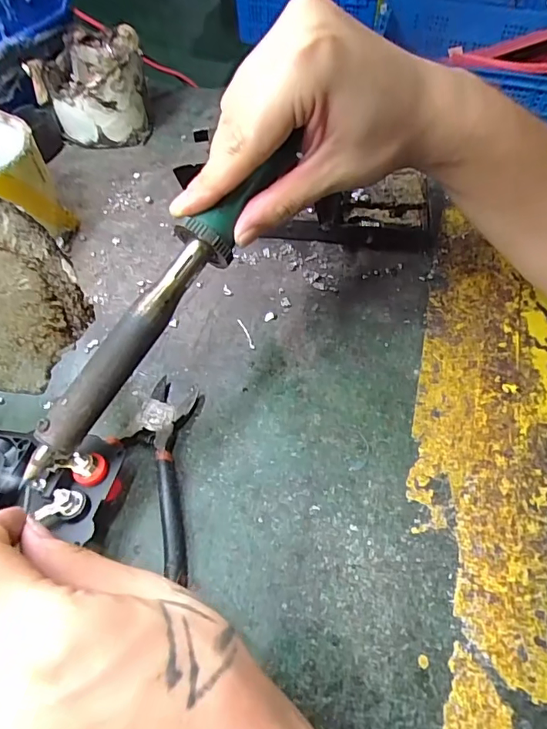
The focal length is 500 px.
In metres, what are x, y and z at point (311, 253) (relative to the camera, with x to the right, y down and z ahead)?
(0.027, -0.079, 0.356)

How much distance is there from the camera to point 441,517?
0.255 m

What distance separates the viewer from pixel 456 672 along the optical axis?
0.217 meters

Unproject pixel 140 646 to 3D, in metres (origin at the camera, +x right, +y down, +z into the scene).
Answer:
(-0.038, 0.081, 0.143)

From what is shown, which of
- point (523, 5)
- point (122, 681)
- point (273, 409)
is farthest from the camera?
point (523, 5)

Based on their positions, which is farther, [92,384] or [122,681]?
[92,384]

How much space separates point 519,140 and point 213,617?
0.850 ft

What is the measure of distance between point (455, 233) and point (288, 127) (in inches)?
7.74

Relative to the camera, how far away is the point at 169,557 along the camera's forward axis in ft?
0.757

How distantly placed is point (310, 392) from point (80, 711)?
0.638 feet

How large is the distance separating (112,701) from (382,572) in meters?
0.145

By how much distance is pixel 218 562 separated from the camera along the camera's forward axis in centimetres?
24.1

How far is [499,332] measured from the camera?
1.043 ft

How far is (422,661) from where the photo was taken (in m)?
0.220

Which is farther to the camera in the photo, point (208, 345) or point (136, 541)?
point (208, 345)

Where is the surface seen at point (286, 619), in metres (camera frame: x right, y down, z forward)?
(0.006, 0.118, 0.229)

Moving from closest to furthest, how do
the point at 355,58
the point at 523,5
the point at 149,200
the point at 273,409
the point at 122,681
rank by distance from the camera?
the point at 122,681 → the point at 355,58 → the point at 273,409 → the point at 149,200 → the point at 523,5

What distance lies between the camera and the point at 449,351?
1.017 ft

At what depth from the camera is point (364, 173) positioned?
0.778 feet

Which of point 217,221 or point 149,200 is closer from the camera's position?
point 217,221

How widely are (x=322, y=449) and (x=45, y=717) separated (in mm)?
177

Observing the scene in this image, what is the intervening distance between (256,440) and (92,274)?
0.563ft

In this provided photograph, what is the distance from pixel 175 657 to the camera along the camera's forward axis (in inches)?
5.79
